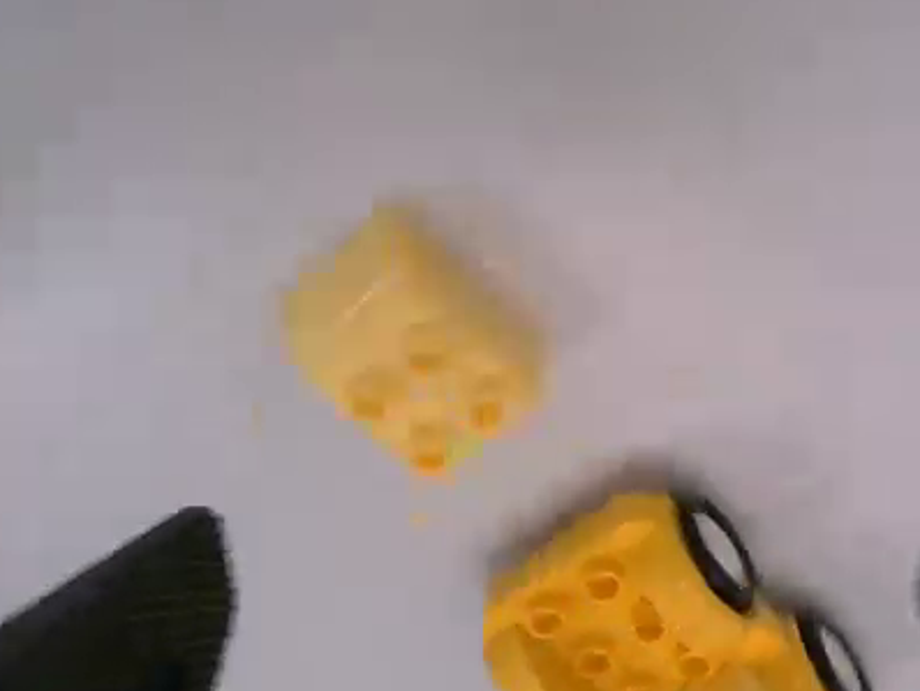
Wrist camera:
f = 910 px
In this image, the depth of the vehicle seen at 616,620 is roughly 18.9 cm.
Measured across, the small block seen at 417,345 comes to 4.9 cm.
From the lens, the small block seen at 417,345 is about 16.6 cm away.
